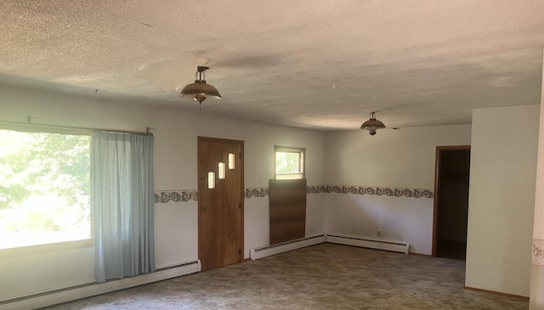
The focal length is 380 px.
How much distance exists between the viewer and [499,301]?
14.4 ft

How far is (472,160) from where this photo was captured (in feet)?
15.7

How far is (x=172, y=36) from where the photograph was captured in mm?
2186

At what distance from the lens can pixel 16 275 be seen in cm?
383

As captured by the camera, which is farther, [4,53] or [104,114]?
[104,114]

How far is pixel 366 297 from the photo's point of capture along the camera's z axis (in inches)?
176

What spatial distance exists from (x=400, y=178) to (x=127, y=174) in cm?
488

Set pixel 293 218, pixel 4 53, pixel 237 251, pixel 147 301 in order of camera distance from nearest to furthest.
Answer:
pixel 4 53 → pixel 147 301 → pixel 237 251 → pixel 293 218

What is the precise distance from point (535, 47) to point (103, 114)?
14.0 ft

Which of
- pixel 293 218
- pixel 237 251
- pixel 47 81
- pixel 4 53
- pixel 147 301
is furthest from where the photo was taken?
pixel 293 218

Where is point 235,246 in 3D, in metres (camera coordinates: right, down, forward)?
(-0.60, 1.48, 6.08)

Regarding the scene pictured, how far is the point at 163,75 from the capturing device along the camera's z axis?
3.05 m

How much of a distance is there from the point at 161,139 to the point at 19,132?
1.66 metres

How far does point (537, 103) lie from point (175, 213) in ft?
15.3

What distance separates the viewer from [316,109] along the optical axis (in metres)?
5.06

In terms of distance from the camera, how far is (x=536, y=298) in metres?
2.26

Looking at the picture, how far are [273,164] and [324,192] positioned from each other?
1778 millimetres

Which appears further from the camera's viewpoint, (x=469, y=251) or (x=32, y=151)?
(x=469, y=251)

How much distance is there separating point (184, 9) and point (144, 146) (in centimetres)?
332

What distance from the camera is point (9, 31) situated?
214 centimetres

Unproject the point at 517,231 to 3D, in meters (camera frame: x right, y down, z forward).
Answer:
(2.89, 0.90, 4.45)

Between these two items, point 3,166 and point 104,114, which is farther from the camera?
point 104,114

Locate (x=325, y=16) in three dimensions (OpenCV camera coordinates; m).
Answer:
(0.26, -0.68, 1.86)
